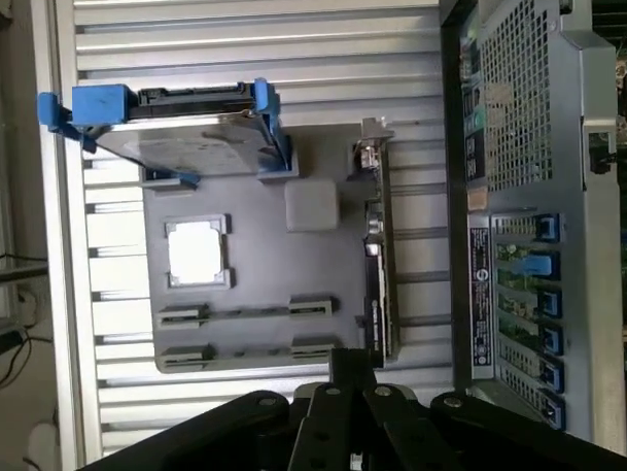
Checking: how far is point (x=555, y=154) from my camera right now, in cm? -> Estimated at 21.3cm.
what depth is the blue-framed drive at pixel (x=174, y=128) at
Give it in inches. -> The camera is 8.4in from the blue-framed drive at pixel (x=174, y=128).
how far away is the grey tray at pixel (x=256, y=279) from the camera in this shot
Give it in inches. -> Looks like 14.0in.
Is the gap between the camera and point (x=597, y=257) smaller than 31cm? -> yes
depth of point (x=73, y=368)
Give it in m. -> Point (x=73, y=368) sits about 0.371m away.
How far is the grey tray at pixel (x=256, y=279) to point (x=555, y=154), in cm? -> 24.2cm
